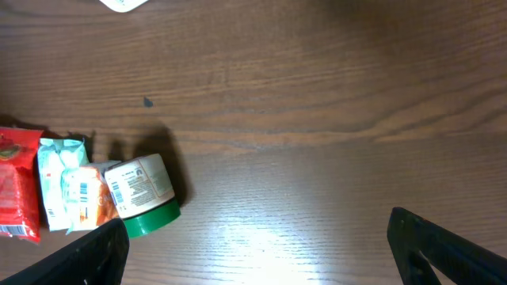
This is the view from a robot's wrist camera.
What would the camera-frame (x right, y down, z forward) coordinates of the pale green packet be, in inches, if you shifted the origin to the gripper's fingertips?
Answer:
(-9.9, -0.7, 9.7)
